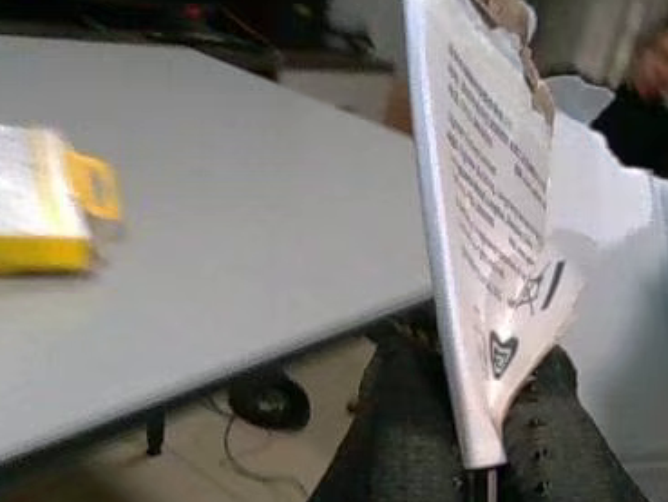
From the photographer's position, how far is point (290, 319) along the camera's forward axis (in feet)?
1.509

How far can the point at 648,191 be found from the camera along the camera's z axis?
148mm

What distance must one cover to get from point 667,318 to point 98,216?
45.0 cm

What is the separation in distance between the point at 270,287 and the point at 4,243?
164 mm

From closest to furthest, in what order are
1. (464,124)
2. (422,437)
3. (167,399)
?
(422,437) → (464,124) → (167,399)

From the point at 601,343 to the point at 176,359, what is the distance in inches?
11.38

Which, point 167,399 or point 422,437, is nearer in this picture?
point 422,437

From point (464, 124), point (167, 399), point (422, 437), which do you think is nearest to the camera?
point (422, 437)

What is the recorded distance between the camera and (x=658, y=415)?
13.5 cm

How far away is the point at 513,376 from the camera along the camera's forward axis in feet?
0.253

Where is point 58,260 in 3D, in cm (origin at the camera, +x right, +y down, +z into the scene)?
(-15.0, 0.6, 42.1)

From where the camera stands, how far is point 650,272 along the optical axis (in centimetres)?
14.2

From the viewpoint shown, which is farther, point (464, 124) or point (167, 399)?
point (167, 399)

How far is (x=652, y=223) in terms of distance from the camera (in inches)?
5.73

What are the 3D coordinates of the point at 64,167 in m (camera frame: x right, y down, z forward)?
(-0.155, -0.047, 0.447)

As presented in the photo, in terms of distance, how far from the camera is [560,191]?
0.448ft

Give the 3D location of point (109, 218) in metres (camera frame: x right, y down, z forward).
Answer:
(-0.155, -0.021, 0.532)

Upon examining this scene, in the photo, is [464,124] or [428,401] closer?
[428,401]

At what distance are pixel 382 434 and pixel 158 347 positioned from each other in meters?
0.348

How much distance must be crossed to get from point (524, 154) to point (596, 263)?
0.035 metres

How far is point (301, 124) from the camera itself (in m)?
0.976

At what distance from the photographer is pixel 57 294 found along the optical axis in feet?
1.387

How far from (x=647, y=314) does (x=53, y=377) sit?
0.290m
